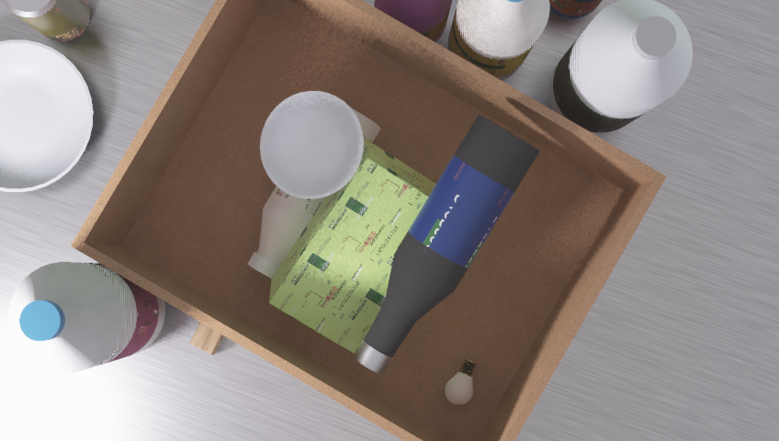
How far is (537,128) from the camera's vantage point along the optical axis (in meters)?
1.265

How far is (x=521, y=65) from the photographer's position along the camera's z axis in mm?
1361

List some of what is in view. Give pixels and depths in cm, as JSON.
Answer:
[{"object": "bottle", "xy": [81, 317], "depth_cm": 107.8}, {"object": "bowl", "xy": [311, 144], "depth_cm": 125.6}]

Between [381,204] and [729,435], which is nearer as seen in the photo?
[381,204]

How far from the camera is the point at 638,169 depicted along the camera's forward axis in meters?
1.187

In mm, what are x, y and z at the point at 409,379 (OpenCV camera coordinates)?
(19, 151, 1346)

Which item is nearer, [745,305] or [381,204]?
[381,204]

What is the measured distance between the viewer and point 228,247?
135.0 cm

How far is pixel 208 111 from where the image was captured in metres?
1.355

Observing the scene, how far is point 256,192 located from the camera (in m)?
1.353

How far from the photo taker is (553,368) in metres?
1.180

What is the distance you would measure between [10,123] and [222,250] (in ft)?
0.772

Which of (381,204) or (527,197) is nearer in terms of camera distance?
(381,204)

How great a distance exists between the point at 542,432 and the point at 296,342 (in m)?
0.248

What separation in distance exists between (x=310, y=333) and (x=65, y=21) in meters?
0.365

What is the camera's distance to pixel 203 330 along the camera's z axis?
1326 mm

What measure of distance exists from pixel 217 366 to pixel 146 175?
19.9 cm

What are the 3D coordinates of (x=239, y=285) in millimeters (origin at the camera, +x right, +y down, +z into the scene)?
(-142, 61, 1349)
